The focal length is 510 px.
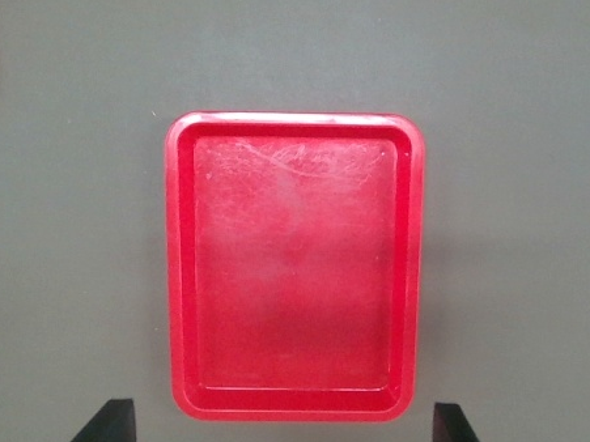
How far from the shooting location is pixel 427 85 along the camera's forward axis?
0.529m

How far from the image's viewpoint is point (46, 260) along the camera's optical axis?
22.55 inches

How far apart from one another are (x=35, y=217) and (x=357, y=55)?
390 millimetres

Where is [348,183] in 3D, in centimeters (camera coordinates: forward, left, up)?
(54.6, -5.8, 4.0)

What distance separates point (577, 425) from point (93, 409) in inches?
22.25

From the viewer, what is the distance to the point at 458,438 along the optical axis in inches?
4.80

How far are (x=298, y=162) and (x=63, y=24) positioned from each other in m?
0.283

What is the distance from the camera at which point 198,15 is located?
0.532 m

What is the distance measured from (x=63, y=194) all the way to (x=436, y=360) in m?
0.453

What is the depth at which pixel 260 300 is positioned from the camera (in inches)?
22.33

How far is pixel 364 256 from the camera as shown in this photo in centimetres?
55.6

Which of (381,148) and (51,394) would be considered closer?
(381,148)

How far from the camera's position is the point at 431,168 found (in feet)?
1.771

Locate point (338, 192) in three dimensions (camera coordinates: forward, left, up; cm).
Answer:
(54.8, -4.7, 3.0)

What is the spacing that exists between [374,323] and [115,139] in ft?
1.138

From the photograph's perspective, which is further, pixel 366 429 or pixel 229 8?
pixel 366 429

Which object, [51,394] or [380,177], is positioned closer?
[380,177]

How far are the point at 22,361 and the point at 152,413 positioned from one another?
15.9cm

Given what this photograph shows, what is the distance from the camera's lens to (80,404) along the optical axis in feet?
1.944

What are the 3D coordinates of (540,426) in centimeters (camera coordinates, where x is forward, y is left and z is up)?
(57.0, -28.8, -24.2)

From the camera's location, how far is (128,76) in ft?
1.782
